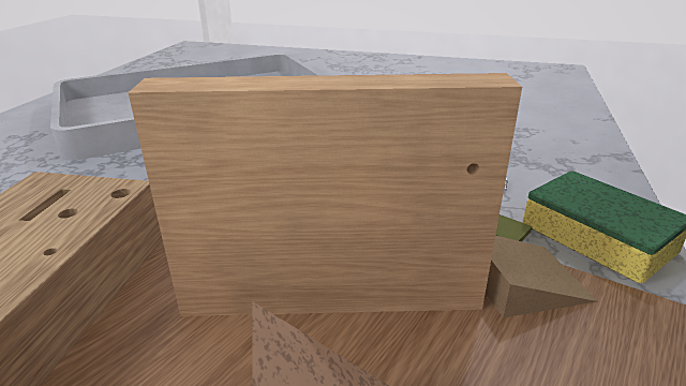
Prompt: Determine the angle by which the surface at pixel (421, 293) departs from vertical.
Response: About 0 degrees.

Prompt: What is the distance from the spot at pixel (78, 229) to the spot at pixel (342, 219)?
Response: About 155 mm.

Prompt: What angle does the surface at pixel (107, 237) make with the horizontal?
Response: About 90 degrees.

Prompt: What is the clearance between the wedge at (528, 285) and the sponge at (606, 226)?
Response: About 12 mm.

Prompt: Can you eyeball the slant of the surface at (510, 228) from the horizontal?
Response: About 0 degrees.

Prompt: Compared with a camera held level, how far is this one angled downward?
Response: About 30 degrees.

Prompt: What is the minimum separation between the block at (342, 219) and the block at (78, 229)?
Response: About 43 mm.

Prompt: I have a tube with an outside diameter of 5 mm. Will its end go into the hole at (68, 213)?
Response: Yes.

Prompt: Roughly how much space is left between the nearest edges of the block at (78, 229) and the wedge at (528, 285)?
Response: About 213 mm.

